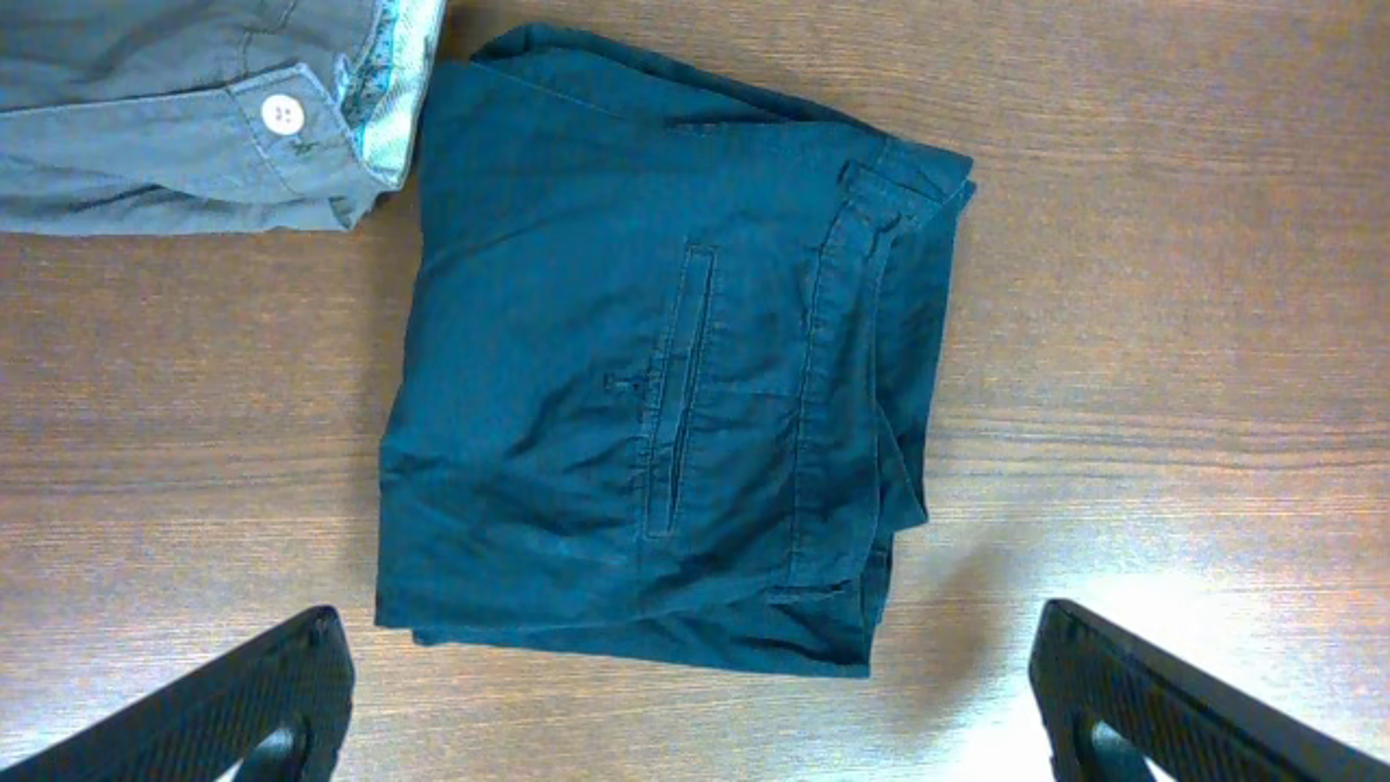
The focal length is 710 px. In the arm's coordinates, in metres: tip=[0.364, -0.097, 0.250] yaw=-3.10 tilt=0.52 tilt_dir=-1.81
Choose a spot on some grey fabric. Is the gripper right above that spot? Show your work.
Grey fabric: at (142, 153)
Spot straight below the gripper: (615, 487)
Error right in the image ≈ -0.189 m
Error up in the image ≈ 0.134 m
Image right, in the arm's axes = (cos(yaw), sin(yaw)) = (cos(-3.10), sin(-3.10)) = (-0.999, -0.042)
Image up, in the arm's axes = (-sin(yaw), cos(yaw)) = (0.042, -0.999)
Move = error right × image right + error up × image up = -0.189 × (-0.999, -0.042) + 0.134 × (0.042, -0.999) = (0.194, -0.126) m
Target = tip + move = (0.364, -0.097) + (0.194, -0.126) = (0.558, -0.223) m
Length of the move = √(0.194² + (-0.126)²) = 0.231 m
Lined up (within 0.02 m)? 0.231 ≥ 0.02, so no
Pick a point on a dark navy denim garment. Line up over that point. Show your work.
Dark navy denim garment: at (654, 444)
Spot straight below the gripper: (615, 487)
Error right in the image ≈ 0.019 m
Error up in the image ≈ 0.020 m
Image right, in the arm's axes = (cos(yaw), sin(yaw)) = (cos(-3.10), sin(-3.10)) = (-0.999, -0.042)
Image up, in the arm's axes = (-sin(yaw), cos(yaw)) = (0.042, -0.999)
Move = error right × image right + error up × image up = 0.019 × (-0.999, -0.042) + 0.020 × (0.042, -0.999) = (-0.018, -0.021) m
Target = tip + move = (0.364, -0.097) + (-0.018, -0.021) = (0.346, -0.118) m
Length of the move = √((-0.018)² + (-0.021)²) = 0.028 m
Lined up to begin with (within 0.02 m)? 0.028 ≥ 0.02, so no
